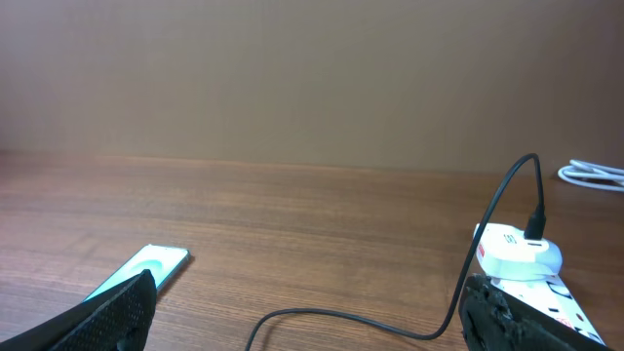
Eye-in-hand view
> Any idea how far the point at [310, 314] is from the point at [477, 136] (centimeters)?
It's about 45.5 centimeters.
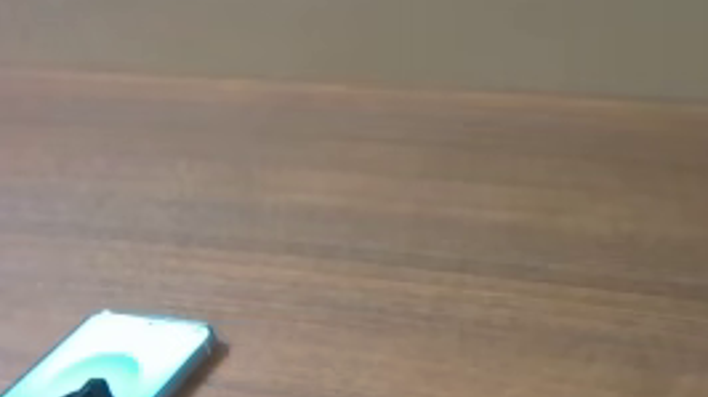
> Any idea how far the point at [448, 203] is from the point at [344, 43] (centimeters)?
It's about 21.9 centimeters.
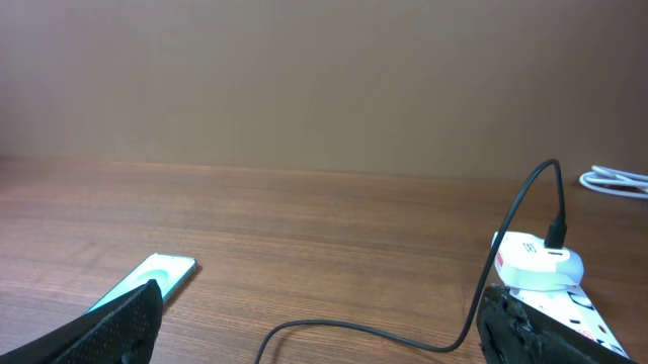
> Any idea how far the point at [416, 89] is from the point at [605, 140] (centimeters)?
It's about 32.5 centimeters.
